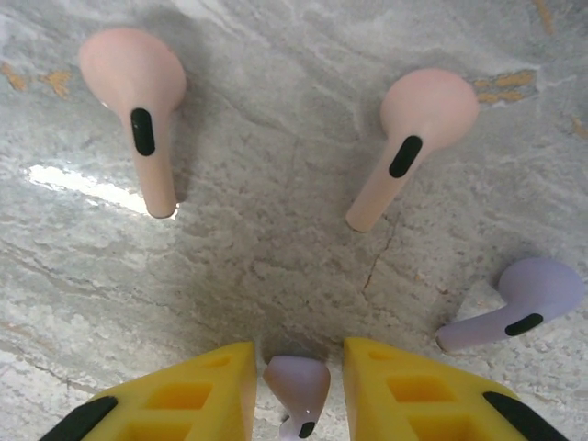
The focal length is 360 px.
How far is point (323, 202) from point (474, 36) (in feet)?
0.135

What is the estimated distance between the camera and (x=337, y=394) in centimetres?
10.0

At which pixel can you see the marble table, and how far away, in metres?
(277, 257), 0.081 metres

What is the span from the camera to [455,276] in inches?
3.32

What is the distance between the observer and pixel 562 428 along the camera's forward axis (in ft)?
0.355

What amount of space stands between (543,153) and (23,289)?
0.118m

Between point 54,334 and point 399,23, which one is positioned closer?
point 399,23

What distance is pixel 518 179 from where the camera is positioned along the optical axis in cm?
7.5

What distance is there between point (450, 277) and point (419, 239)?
0.013m

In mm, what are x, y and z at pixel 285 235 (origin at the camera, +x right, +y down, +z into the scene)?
(-2, 3, 79)

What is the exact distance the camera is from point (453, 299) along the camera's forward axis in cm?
8.7

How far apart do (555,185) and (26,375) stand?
13.6cm

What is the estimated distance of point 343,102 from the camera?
2.66 inches

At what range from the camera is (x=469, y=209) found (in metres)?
0.078

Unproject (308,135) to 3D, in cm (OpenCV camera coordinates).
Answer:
(0.2, -1.6, 7.0)

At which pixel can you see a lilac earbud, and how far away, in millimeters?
(296, 382), 84 millimeters

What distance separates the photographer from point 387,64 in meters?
0.065

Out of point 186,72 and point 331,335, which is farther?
point 331,335
